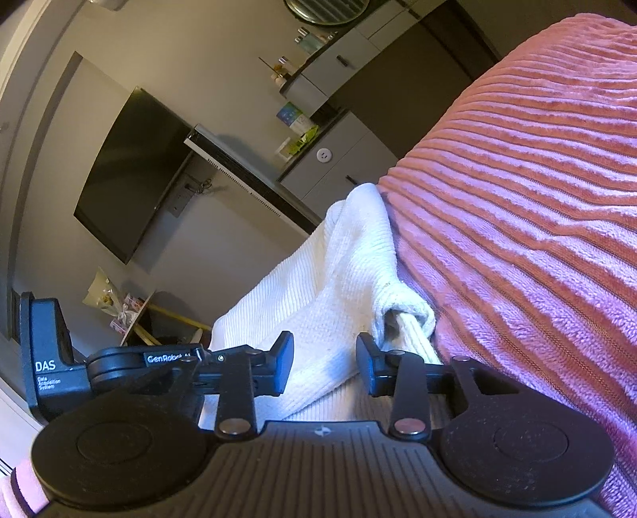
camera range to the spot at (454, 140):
0.208 m
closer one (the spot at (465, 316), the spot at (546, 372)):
the spot at (546, 372)
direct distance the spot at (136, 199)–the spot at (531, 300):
1.823 m
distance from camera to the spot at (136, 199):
1.437 m
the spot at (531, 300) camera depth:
0.088 m
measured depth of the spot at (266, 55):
1.150 m
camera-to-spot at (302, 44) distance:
1.051 m
